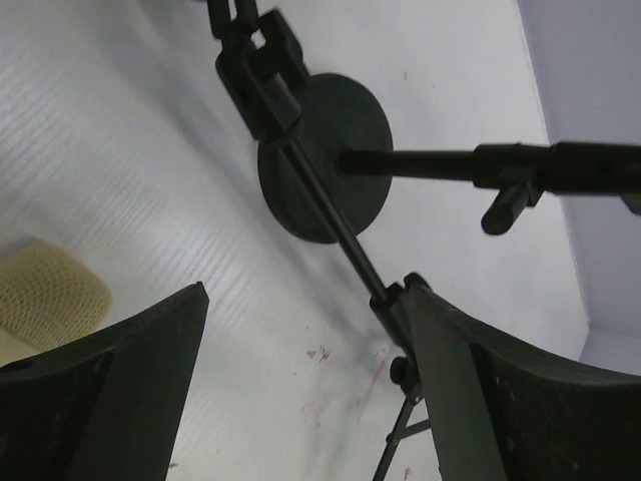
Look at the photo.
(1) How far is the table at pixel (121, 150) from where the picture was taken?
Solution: It's roughly 0.19 metres from the lens.
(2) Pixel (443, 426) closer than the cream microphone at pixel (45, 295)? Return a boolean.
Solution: True
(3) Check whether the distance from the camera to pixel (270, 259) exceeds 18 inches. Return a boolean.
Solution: False
